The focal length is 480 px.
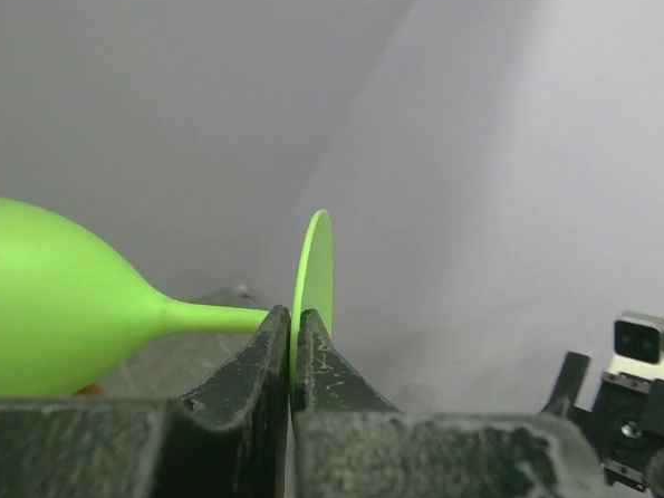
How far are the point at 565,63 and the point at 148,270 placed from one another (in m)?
0.74

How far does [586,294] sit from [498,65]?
40.2 centimetres

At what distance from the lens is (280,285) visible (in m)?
1.08

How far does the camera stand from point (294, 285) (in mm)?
1067

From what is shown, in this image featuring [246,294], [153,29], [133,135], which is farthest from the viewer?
[246,294]

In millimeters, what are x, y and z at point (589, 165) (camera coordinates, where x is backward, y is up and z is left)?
(-763, 130, -403)

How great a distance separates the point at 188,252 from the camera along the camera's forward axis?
0.85 metres

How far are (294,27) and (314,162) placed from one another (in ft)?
1.12

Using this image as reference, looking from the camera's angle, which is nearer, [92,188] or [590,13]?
[92,188]

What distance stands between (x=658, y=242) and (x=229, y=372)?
0.82m

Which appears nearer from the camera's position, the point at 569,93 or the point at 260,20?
the point at 260,20

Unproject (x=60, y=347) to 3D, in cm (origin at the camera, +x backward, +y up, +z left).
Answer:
(-13.9, -2.9, 8.1)

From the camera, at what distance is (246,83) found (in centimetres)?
66.8

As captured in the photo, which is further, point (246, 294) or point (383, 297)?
point (246, 294)

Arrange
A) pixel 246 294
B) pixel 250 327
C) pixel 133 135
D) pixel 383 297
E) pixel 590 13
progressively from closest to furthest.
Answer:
pixel 250 327, pixel 133 135, pixel 590 13, pixel 383 297, pixel 246 294

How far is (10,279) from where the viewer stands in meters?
0.13

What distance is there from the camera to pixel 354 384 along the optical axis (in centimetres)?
8.4

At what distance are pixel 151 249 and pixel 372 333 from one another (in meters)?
0.47

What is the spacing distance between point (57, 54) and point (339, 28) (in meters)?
0.44

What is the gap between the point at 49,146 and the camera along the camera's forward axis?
49.8 centimetres

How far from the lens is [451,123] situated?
85.3 cm

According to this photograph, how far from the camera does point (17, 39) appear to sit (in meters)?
0.41

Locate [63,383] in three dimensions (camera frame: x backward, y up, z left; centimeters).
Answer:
(-14.6, -4.2, 8.4)
